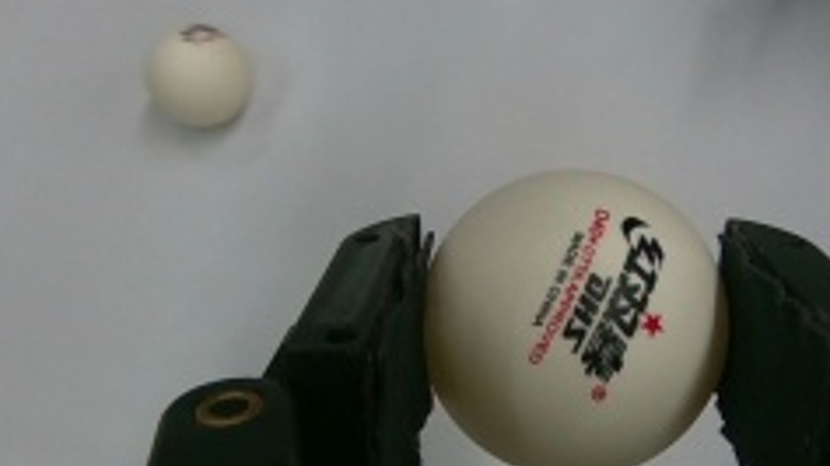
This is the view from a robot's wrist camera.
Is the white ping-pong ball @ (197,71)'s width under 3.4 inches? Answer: Yes.
